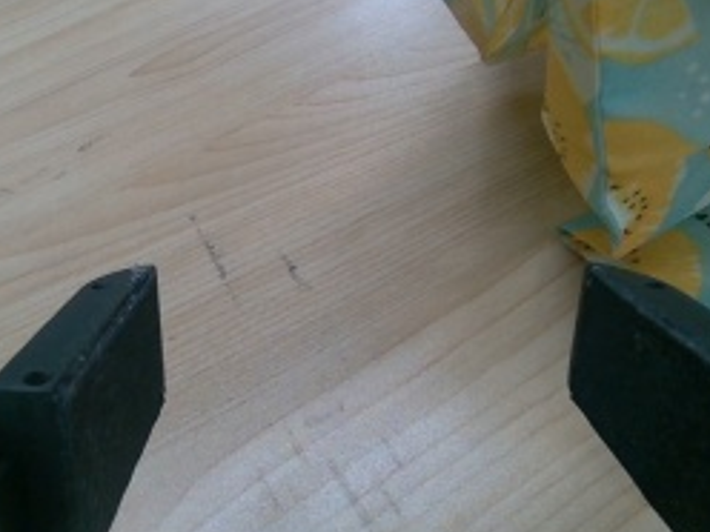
(1) Please report the distance between the lens and the surface at (642, 364).
Solution: 89 millimeters.
(2) Please report the distance between the lens and the surface at (24, 250).
Solution: 211 millimeters.
(3) Please report the distance between the lens and the surface at (227, 361).
Solution: 190 millimeters.
(4) Please report the distance between the lens and the surface at (81, 75).
Solution: 255 millimeters.
(5) Please report the distance between the lens and the surface at (310, 338).
Solution: 193 millimeters.
(6) Please report the distance between the lens and the surface at (319, 456).
Solution: 175 millimeters.
(7) How far off is the surface at (639, 413) from whoever took this picture?
Solution: 91 millimeters.
(8) What's the length of the vector from the surface at (639, 413) to the surface at (319, 456)?
Solution: 104 millimeters.
